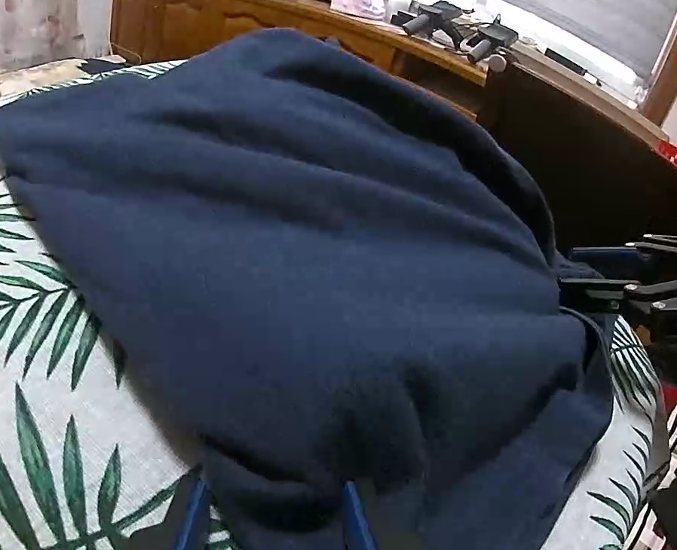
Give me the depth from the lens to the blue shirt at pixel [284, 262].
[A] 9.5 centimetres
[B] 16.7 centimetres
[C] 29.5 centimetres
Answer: B
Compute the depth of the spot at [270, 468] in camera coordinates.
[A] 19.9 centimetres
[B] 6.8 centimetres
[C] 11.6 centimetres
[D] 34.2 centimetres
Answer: C
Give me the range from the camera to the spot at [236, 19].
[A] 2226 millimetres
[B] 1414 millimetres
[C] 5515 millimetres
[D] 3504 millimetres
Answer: B
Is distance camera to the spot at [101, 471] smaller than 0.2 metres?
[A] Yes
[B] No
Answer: A
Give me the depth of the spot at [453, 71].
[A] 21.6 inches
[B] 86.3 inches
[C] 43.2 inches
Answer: C
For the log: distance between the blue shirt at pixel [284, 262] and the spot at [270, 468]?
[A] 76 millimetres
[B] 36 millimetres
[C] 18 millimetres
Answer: A
